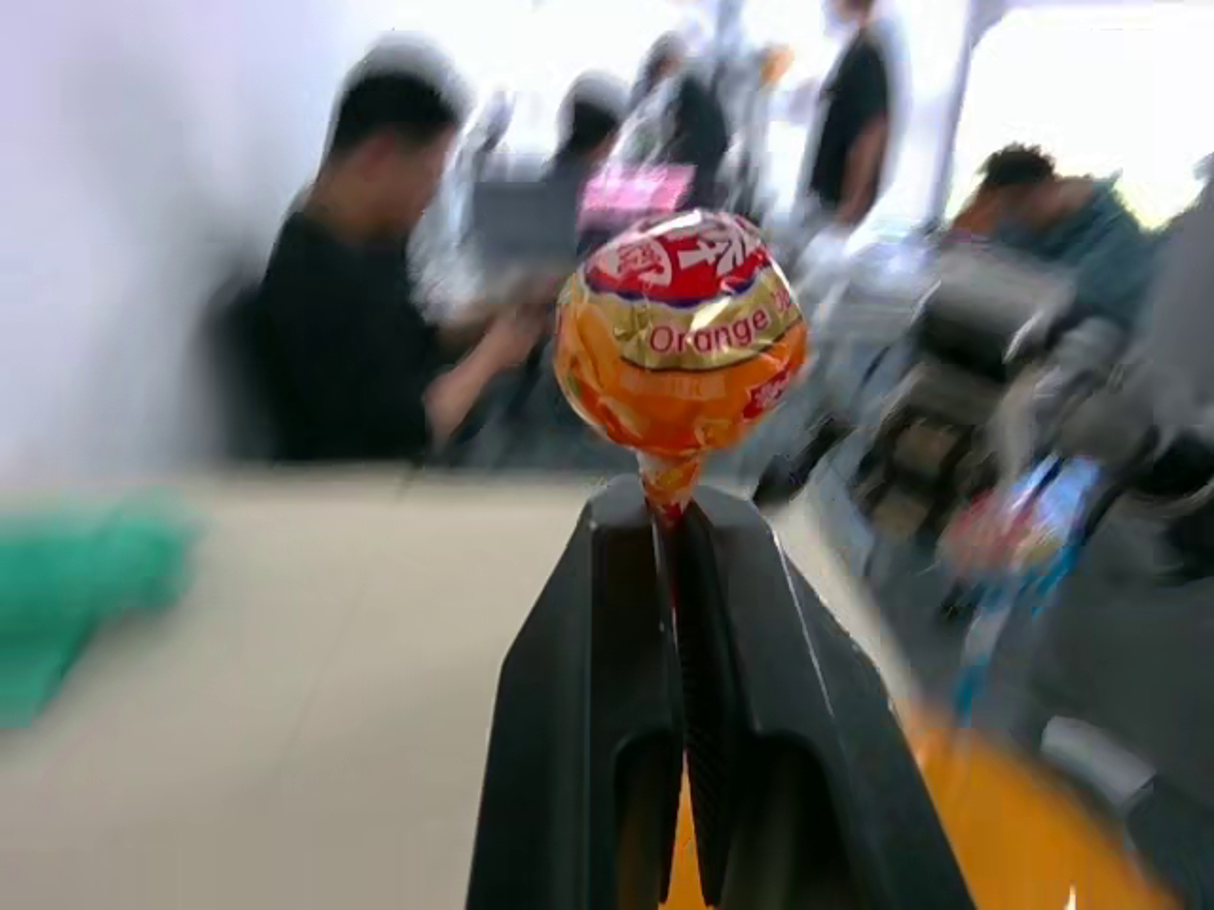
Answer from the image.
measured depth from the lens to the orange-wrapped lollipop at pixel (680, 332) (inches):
3.0
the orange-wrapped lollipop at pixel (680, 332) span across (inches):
1.0
